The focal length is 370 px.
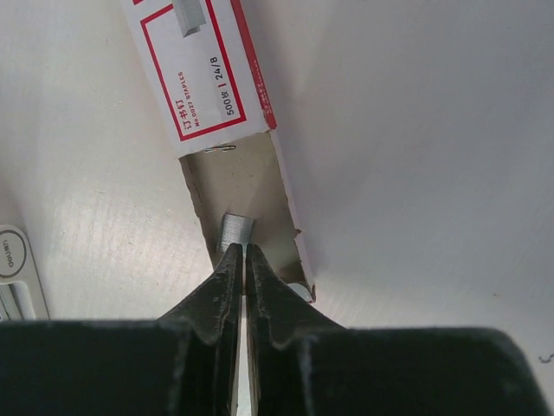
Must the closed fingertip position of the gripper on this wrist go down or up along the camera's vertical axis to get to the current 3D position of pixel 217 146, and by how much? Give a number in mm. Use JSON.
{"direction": "up", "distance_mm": 39}

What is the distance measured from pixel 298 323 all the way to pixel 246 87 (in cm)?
8.0

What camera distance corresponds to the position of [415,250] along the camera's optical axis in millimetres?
149

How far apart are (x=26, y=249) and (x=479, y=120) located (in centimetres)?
19.5

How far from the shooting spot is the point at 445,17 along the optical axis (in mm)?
127

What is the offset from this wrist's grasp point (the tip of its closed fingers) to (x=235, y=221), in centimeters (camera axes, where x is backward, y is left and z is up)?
(-0.1, 0.4, 1.2)

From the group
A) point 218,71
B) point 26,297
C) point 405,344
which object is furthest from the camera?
point 26,297

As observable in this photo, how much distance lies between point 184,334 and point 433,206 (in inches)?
5.10

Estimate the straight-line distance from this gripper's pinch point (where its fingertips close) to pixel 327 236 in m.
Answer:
0.034

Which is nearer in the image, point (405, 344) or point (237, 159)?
point (405, 344)

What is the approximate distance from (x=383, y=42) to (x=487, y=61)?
0.035m

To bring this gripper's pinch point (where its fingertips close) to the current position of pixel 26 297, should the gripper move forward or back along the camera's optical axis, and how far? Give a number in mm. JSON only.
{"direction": "forward", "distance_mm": 23}

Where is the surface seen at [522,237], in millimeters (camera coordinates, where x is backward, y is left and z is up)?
(-144, -91, -11)

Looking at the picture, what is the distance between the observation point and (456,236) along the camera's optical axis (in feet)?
0.480

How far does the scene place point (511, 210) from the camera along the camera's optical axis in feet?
0.466

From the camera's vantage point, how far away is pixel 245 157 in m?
0.141

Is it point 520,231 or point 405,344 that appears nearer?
point 405,344

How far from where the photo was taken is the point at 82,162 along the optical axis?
151mm

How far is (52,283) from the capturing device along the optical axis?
6.63 inches

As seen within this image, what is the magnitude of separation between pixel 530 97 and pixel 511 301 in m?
0.077

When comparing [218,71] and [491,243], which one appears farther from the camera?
[491,243]

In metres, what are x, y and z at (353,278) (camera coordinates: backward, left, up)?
(-0.154, -0.031, -0.029)

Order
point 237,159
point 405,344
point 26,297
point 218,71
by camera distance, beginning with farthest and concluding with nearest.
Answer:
point 26,297 → point 237,159 → point 218,71 → point 405,344

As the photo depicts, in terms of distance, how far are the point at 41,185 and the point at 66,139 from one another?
0.025 metres

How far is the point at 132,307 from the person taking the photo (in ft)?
0.551

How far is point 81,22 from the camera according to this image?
0.445ft

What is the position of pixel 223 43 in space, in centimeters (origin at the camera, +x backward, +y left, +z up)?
(-11.9, 1.7, 5.3)
